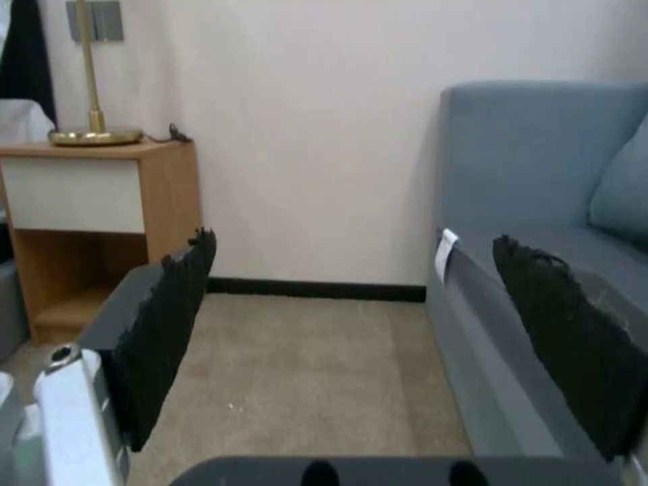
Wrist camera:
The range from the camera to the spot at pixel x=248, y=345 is 0.992 metres.
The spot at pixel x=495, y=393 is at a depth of 0.546 metres.
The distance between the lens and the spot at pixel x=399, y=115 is 1.082 metres.
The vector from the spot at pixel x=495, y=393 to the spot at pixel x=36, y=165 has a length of 1.129 metres.
